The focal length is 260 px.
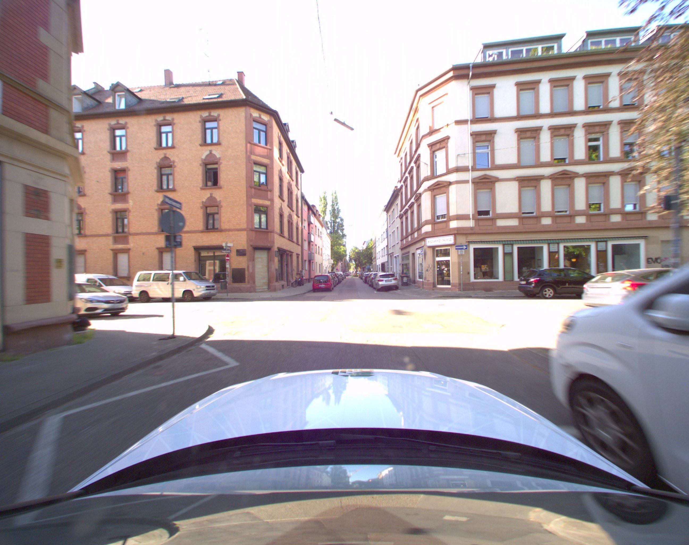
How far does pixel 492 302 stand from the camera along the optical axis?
11.9 m

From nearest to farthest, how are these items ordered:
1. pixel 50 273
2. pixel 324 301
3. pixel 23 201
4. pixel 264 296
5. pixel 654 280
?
pixel 654 280, pixel 23 201, pixel 50 273, pixel 324 301, pixel 264 296

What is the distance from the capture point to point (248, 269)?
63.7 feet

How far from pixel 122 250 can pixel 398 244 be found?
87.1ft

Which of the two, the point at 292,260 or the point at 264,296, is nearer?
the point at 264,296

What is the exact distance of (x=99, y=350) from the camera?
5320mm

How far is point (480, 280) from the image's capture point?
1760cm

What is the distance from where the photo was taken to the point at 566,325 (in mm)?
2309

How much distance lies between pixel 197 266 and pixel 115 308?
10.2 meters

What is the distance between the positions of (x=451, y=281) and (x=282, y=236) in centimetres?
1449

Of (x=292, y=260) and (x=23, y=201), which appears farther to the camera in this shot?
(x=292, y=260)

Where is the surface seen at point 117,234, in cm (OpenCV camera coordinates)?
(-1855, -290, 2062)

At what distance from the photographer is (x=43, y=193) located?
524cm

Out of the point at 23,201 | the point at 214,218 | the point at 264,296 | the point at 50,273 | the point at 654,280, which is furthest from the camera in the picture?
the point at 214,218

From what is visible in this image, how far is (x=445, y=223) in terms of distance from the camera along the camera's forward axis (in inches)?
720

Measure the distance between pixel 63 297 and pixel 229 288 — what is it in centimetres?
1399

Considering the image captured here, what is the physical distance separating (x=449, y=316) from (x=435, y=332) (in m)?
2.43

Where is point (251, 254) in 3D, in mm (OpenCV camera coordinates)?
(-7399, -1213, 19503)

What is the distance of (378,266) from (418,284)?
122 feet

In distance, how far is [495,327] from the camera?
23.1 feet

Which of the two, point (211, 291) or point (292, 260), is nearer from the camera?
point (211, 291)

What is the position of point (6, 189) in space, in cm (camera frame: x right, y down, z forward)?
(-621, -146, 467)

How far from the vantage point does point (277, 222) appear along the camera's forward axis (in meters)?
21.8
